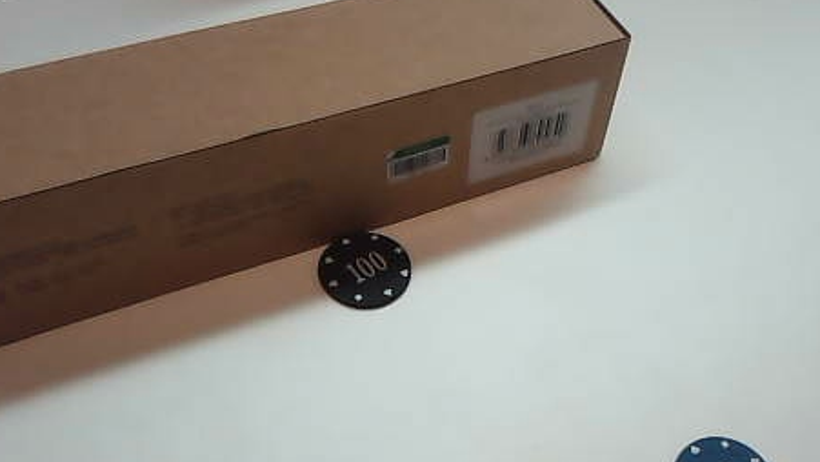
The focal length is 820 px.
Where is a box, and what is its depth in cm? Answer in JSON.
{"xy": [73, 188], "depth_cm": 27.4}
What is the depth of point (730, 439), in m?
0.316
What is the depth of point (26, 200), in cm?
26.9
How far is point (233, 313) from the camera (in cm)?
32.8
